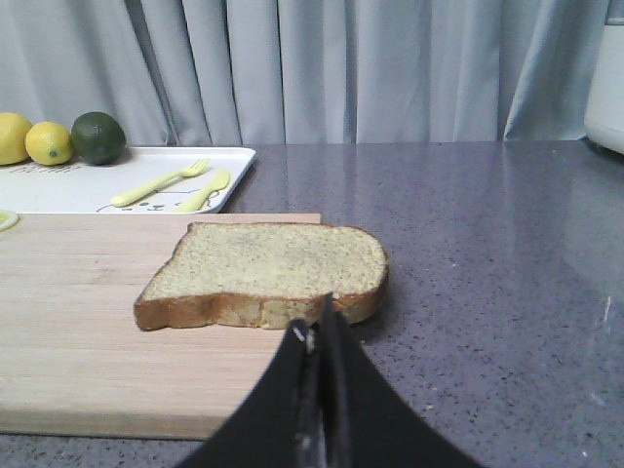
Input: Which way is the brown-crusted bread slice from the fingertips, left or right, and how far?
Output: left: 3.1 cm
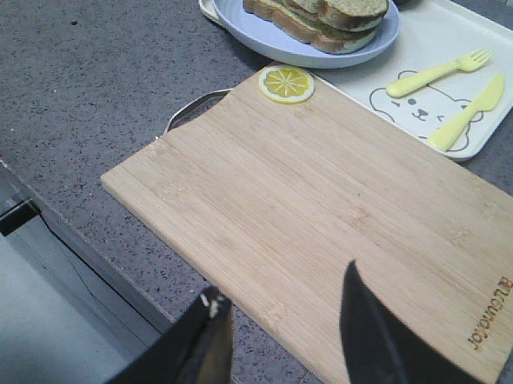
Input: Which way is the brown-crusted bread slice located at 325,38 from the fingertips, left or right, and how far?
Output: right: 4.9 cm
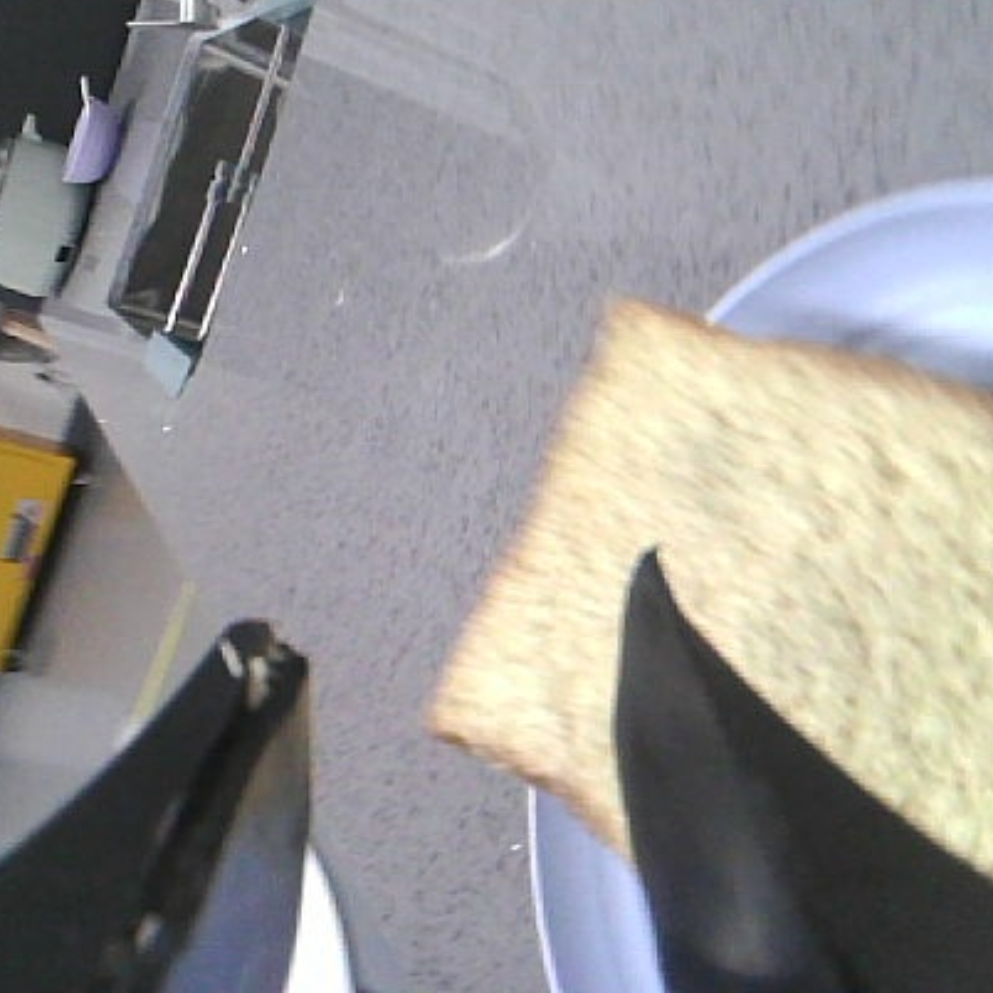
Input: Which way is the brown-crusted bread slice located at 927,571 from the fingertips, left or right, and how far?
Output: right: 8.4 cm
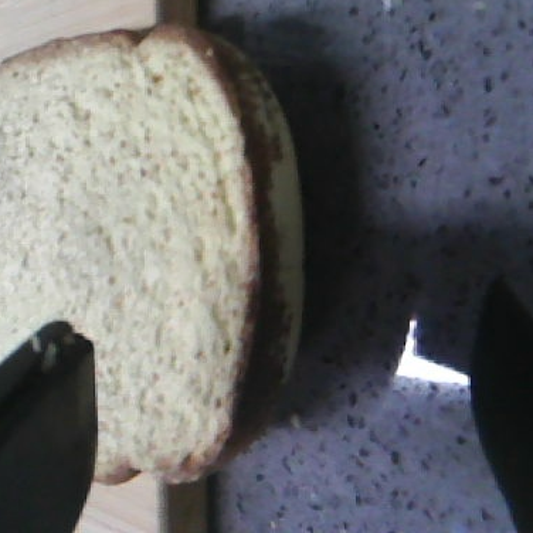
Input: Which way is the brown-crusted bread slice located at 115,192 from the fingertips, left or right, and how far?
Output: left: 4.0 cm
